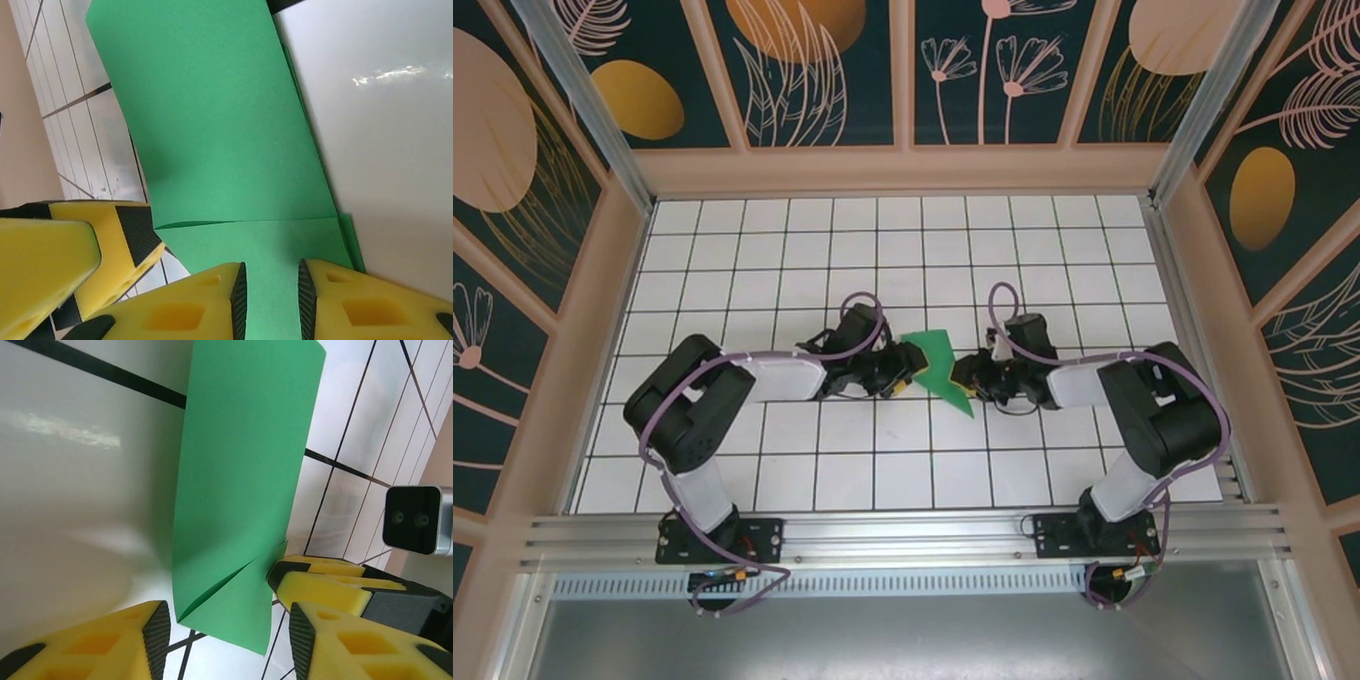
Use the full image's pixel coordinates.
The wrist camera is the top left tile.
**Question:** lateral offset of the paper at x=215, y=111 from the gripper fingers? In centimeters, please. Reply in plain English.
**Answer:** The arm's lateral step to align the jaws with the paper at x=215, y=111 is 1.8 centimeters left.

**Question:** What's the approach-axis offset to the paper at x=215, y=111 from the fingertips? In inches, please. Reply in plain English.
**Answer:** Measured along the approach axis, the fingertips are short of the paper at x=215, y=111 by 1.4 inches.

